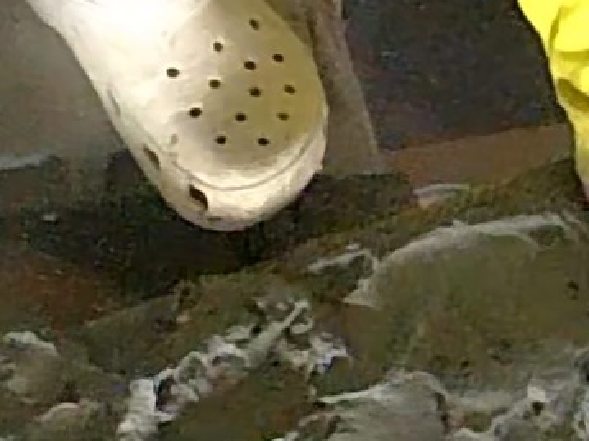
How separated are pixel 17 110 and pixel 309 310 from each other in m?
0.217

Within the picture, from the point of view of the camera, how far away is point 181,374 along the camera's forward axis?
47.1cm

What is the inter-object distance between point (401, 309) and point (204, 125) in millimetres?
139

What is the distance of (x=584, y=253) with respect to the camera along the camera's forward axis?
54.2 centimetres

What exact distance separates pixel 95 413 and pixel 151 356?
0.039m

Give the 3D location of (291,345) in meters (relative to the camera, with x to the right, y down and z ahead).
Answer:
(-0.003, 0.062, 0.492)

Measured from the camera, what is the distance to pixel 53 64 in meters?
0.582

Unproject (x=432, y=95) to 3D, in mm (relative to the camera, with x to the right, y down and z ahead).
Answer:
(155, -143, 1182)

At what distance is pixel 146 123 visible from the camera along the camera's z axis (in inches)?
20.81

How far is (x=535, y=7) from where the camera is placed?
0.522m

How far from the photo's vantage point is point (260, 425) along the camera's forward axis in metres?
0.488

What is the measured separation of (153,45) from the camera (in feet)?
1.687

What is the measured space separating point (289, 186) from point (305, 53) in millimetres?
85

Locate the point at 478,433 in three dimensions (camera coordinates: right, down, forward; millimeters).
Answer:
(88, 104, 490)

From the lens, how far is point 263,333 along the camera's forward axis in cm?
48.5

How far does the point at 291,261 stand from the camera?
51.8 cm
